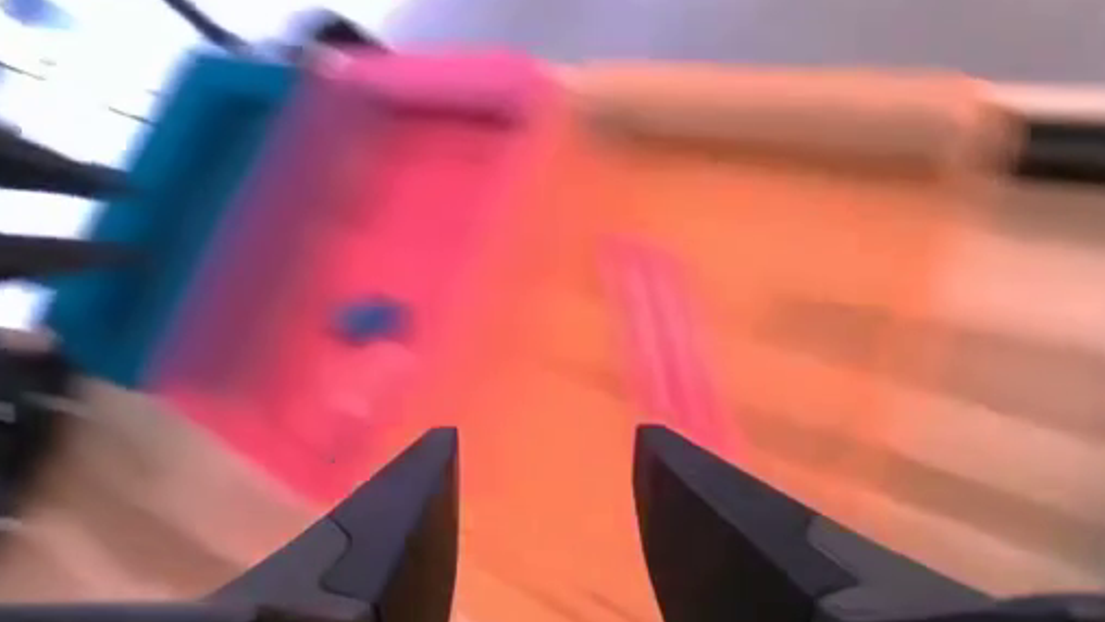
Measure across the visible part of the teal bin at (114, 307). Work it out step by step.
Actual size: about 27.7 cm
Edge pixels: (80, 370), (242, 62)
Apparent size = sqrt((242 - 80)^2 + (370 - 62)^2) = 348 px
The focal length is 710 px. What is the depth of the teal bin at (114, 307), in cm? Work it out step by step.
Depth = focal length * actual size / apparent size = 710 * 27.7 / 348 = 56.5 cm
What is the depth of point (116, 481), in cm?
53.4
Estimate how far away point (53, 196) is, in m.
0.298
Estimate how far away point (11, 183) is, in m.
0.282
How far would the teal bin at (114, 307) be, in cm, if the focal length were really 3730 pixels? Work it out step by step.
Depth = focal length * actual size / apparent size = 3730 * 27.7 / 348 = 296.9 cm
